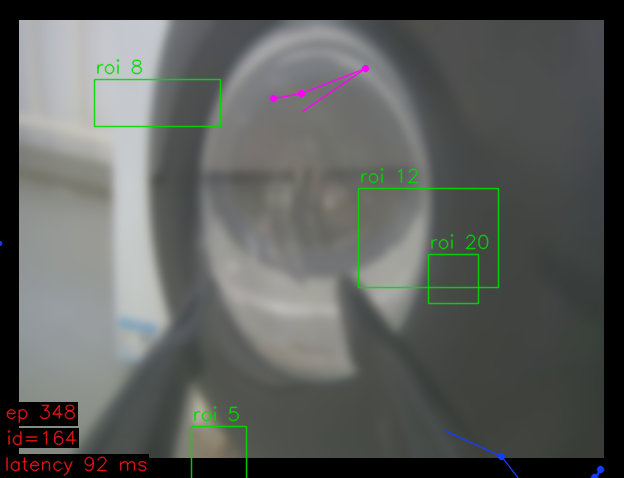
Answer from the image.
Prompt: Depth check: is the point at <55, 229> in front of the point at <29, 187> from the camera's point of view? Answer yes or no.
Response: Yes

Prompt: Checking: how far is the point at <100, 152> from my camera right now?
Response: 113.5 centimetres

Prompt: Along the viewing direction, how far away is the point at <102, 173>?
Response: 113.6 centimetres

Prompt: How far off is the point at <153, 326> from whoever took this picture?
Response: 52.4 centimetres

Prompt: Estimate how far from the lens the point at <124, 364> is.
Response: 57.3 centimetres

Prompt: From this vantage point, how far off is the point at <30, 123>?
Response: 103.8 centimetres

